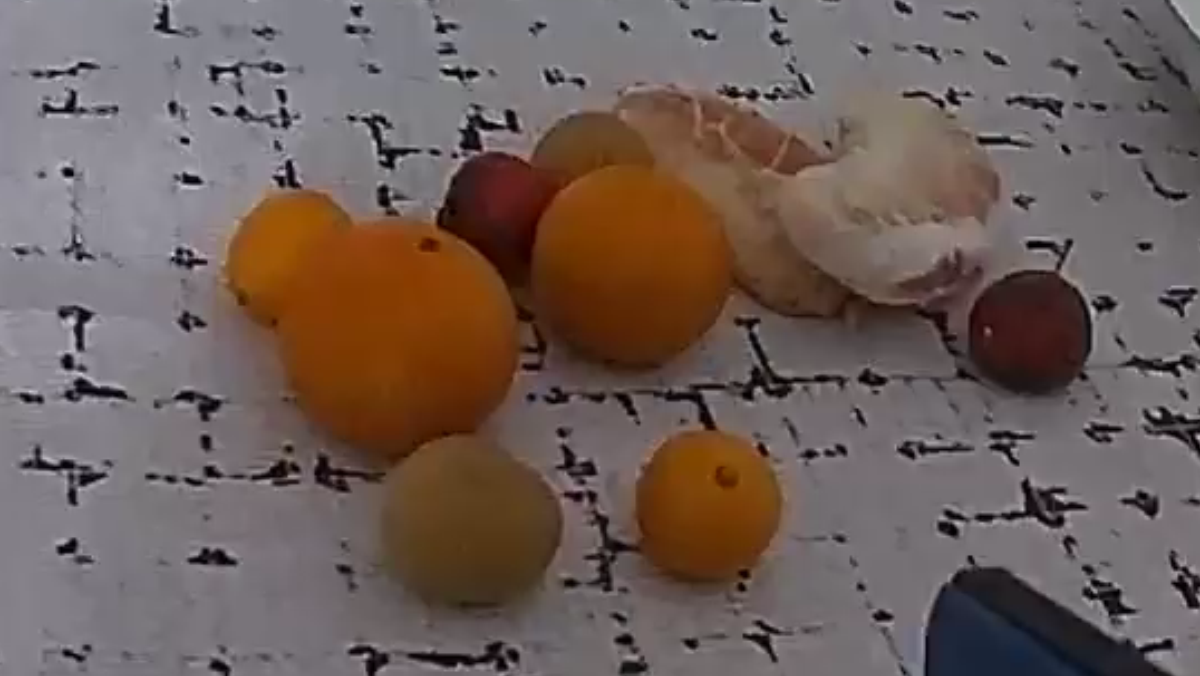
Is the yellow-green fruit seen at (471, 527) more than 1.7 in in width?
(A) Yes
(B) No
B
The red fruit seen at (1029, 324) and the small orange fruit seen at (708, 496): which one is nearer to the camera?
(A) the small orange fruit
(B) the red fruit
A
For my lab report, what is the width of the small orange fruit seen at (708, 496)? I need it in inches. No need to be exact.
1 in
